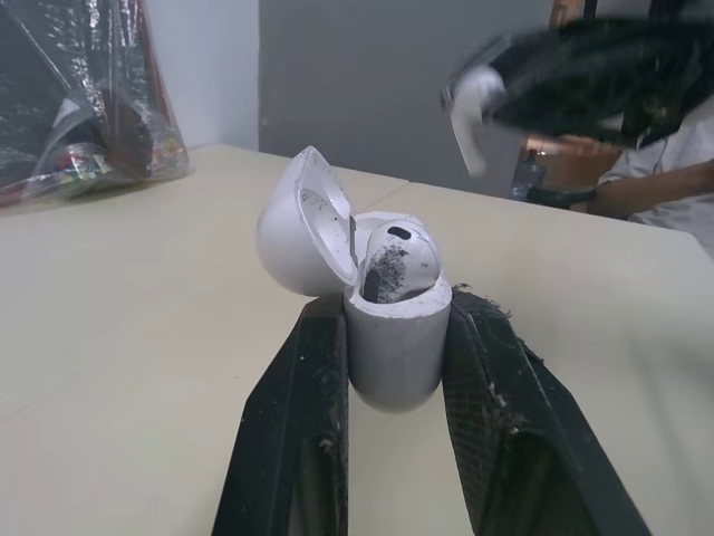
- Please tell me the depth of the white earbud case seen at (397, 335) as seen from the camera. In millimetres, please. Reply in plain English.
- About 75mm.
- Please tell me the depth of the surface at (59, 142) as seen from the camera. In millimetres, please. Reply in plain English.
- About 459mm.
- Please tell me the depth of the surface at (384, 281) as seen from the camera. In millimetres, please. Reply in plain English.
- About 79mm.
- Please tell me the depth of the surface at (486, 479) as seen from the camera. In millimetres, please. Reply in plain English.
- About 64mm.
